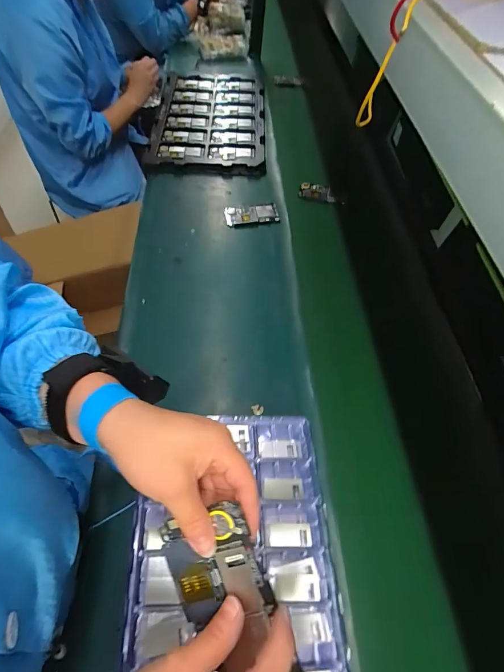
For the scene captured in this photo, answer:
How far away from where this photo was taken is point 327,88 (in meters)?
1.214

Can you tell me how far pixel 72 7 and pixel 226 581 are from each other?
48.03 inches

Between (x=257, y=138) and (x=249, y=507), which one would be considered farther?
(x=257, y=138)

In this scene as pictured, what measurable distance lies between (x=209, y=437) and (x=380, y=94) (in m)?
1.051

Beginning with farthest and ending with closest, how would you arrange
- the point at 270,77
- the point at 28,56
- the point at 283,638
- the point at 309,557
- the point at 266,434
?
1. the point at 270,77
2. the point at 28,56
3. the point at 266,434
4. the point at 309,557
5. the point at 283,638

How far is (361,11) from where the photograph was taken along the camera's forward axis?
722 mm

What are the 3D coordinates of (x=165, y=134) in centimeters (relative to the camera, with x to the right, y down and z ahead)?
(-25.0, -56.4, 103.2)

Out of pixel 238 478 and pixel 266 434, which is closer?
pixel 238 478

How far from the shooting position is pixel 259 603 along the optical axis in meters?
0.237

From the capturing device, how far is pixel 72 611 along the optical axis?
1.397 feet

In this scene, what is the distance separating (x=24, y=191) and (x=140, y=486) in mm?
1901

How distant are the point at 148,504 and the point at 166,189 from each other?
2.556 feet

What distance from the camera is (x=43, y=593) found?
9.69 inches

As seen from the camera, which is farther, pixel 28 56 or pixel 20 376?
pixel 28 56

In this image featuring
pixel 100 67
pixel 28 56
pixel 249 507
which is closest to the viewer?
pixel 249 507

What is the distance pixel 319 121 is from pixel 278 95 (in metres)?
0.183

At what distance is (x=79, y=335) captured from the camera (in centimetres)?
29.1

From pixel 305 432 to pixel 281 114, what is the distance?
1358 mm

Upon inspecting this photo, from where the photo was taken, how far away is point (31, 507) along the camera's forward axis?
0.240 m

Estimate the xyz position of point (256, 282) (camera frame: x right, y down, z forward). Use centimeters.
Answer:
(0.7, -11.7, 81.9)

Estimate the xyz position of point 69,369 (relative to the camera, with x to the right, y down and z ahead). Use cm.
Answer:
(-13.5, 2.6, 25.6)

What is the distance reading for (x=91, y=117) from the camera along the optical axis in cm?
97.6

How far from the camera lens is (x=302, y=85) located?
1.305m
